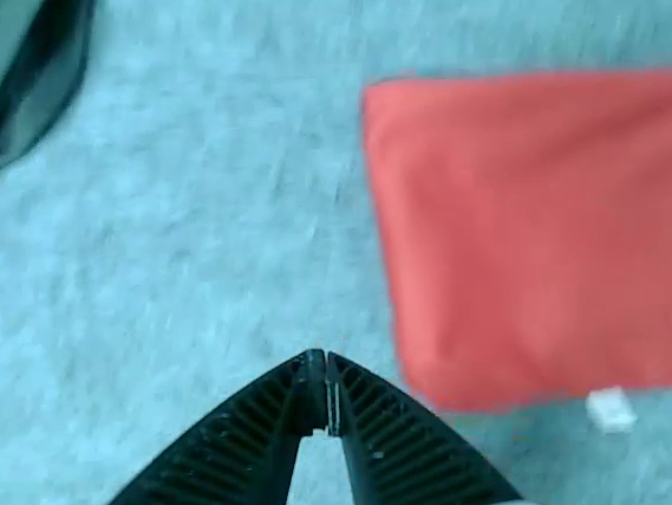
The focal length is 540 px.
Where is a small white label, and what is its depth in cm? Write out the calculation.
Pixel: (608, 405)
Edge pixels: (593, 420), (628, 402)
Span in the image = sqrt((628 - 593)**2 + (420 - 402)**2) = 39 px
True span ~ 1.9 cm
Depth = focal length * true span / span in the image = 540 * 1.9 / 39 = 26.3 cm
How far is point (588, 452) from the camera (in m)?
0.27
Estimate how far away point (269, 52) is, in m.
0.23
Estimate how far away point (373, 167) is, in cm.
23.5
